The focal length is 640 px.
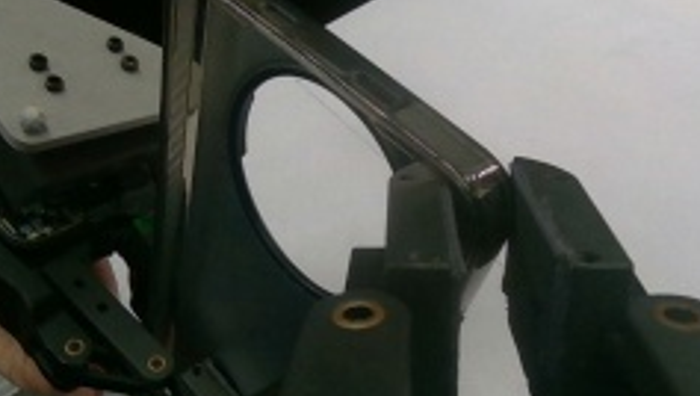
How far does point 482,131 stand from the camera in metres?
0.39

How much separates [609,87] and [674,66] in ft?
0.14

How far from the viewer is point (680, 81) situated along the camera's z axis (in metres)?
0.36

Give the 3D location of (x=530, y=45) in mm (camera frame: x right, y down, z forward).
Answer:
(124, -105, 430)

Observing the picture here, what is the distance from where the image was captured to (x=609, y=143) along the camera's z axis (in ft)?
1.14

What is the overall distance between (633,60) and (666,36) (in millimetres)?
30

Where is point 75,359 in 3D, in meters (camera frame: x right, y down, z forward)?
(-0.078, 0.046, 0.193)

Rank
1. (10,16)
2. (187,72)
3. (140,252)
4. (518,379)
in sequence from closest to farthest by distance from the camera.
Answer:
(187,72), (10,16), (140,252), (518,379)

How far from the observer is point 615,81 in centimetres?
37.9

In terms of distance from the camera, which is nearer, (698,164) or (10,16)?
(10,16)

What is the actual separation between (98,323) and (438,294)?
0.15 metres

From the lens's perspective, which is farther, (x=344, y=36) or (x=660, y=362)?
(x=344, y=36)

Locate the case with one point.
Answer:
(190, 140)

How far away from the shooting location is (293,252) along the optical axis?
363mm

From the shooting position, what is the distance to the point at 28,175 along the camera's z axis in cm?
20.1

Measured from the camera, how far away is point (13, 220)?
20.3 centimetres

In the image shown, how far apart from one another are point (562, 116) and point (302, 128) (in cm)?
17.3

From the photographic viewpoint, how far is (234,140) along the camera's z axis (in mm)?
145
